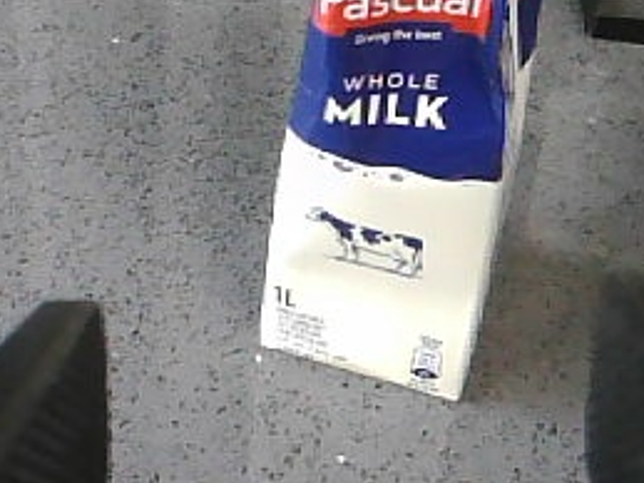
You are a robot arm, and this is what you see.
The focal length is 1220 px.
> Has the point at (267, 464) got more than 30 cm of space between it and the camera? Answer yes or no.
Yes
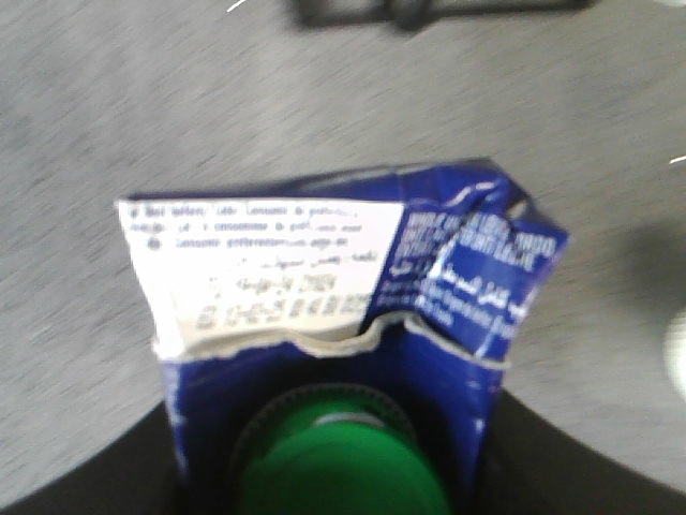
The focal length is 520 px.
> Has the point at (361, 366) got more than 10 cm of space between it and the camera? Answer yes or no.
No
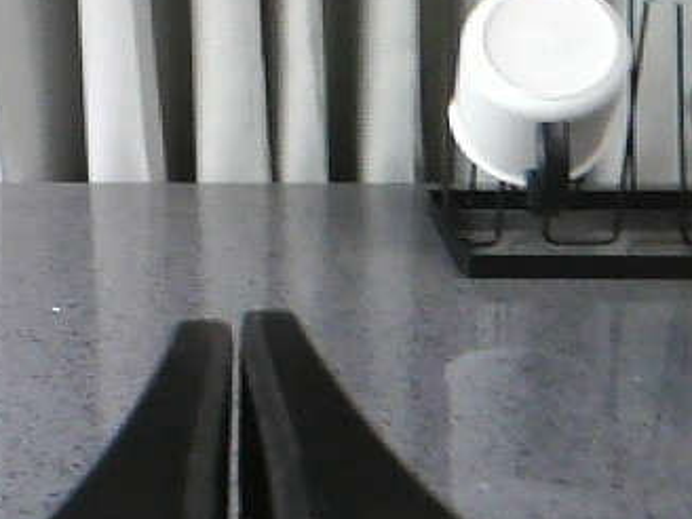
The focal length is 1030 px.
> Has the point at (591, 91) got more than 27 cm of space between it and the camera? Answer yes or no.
Yes
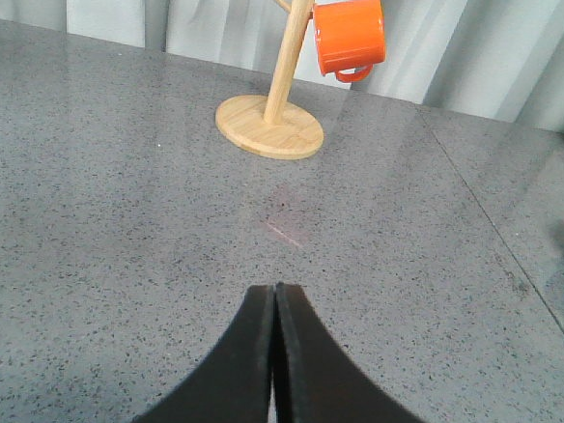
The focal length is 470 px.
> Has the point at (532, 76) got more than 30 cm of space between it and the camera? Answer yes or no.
Yes
